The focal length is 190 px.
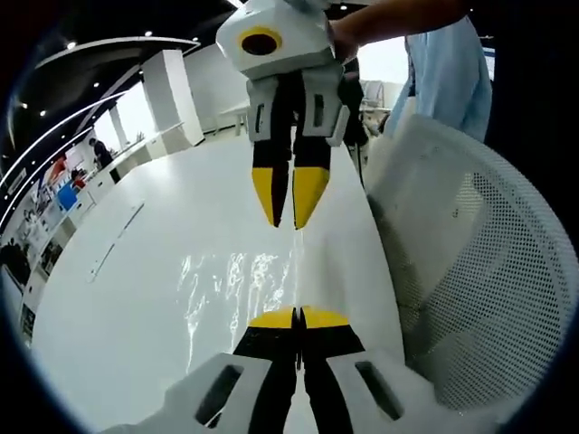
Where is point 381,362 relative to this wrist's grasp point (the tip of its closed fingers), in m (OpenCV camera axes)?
(0.032, -0.002, -0.079)

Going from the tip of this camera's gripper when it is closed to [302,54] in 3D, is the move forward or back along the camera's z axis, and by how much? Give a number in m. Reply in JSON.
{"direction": "back", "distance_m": 0.029}

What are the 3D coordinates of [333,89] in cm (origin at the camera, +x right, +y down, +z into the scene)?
(2.8, -9.0, 11.2)

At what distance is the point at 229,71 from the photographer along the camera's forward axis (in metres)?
3.24

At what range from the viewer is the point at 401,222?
0.23 meters

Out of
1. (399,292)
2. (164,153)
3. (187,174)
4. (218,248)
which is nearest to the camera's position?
(399,292)

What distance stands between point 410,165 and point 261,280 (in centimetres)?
25.9

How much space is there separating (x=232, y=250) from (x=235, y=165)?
308 millimetres

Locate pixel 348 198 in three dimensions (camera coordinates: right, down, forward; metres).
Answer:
(0.093, -0.033, 0.319)

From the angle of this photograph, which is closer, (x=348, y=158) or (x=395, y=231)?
(x=395, y=231)

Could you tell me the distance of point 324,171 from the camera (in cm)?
12.8

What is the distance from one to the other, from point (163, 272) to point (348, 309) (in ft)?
0.89

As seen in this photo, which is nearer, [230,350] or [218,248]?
[230,350]

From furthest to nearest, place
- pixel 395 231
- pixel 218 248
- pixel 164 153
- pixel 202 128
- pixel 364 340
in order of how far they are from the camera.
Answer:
pixel 202 128
pixel 164 153
pixel 218 248
pixel 395 231
pixel 364 340

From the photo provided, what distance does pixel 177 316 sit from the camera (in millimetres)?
187

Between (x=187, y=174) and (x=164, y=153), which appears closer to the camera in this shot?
(x=187, y=174)

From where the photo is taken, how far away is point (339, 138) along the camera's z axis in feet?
0.40

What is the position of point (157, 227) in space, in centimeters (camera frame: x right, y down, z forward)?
(-29.5, 2.1, 33.9)

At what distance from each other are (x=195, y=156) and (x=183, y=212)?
1.323ft

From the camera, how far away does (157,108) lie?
299.8 centimetres

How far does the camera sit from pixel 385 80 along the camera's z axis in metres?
2.81

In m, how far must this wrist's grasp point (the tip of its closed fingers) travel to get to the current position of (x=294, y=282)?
0.09

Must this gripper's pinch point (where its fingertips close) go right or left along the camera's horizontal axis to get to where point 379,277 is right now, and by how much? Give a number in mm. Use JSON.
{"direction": "right", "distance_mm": 101}

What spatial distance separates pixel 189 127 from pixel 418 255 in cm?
465.1

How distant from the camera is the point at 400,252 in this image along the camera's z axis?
220mm

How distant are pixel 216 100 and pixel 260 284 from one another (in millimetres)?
4802

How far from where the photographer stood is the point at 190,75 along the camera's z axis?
10.399 feet
